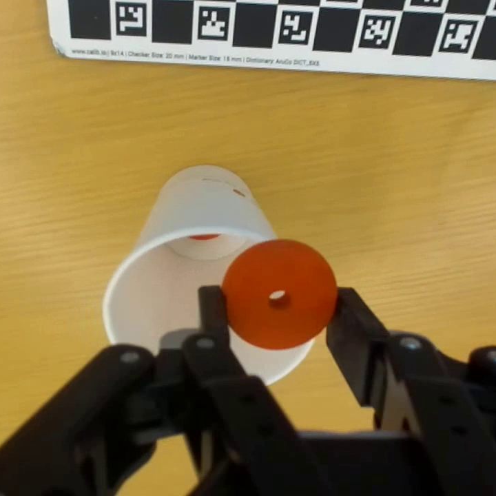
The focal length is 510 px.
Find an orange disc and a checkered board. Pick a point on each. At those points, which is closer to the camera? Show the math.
Orange disc: at (280, 265), depth ≈ 15.8 cm
Checkered board: at (308, 59), depth ≈ 25.4 cm
Depths: 15.8 < 25.4
Closer to the camera: orange disc
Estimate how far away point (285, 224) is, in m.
0.307
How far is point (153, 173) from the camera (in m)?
0.291
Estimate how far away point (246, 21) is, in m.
0.244
